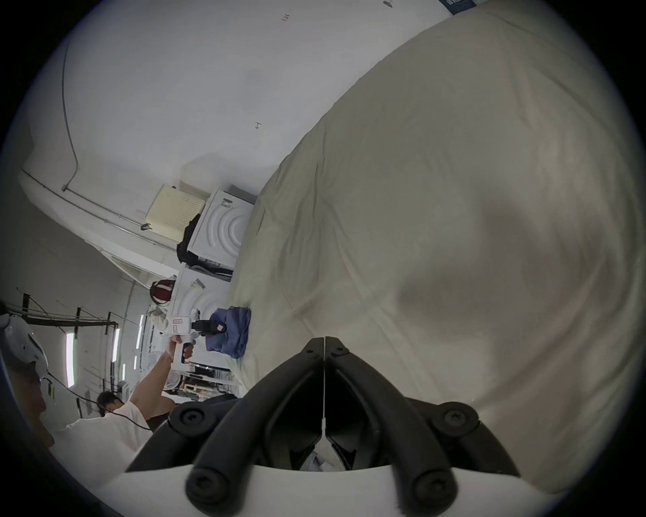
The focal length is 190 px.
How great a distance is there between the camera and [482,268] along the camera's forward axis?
0.399 ft

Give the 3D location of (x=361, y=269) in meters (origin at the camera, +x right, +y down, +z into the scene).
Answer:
(0.048, 0.014, 0.237)

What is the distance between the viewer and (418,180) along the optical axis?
202mm

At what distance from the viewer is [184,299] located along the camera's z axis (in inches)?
36.90

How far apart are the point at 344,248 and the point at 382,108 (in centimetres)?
33.1

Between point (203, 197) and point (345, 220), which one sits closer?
point (345, 220)

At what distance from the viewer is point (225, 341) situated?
522 mm

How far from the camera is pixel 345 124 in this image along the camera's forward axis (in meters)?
0.448

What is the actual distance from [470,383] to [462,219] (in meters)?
0.142

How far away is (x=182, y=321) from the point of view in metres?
0.501

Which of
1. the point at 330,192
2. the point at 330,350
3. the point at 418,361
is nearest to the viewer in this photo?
the point at 330,350

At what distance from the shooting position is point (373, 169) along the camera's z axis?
11.02 inches

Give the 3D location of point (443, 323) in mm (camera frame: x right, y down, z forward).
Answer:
(102, 54, 135)

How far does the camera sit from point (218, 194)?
1.259 meters

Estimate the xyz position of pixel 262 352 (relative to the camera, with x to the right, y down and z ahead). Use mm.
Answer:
(-137, 212, 388)

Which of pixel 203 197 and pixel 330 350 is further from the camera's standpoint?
pixel 203 197

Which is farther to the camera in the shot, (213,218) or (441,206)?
(213,218)

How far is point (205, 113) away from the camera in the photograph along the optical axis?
0.799m

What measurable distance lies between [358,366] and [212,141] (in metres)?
1.472

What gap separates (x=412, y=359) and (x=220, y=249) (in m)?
1.285

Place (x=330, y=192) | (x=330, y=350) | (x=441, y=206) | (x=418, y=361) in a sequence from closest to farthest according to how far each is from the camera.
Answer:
(x=330, y=350) → (x=418, y=361) → (x=441, y=206) → (x=330, y=192)

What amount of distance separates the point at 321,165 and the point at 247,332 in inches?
20.40

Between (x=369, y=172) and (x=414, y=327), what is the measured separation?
24.3cm
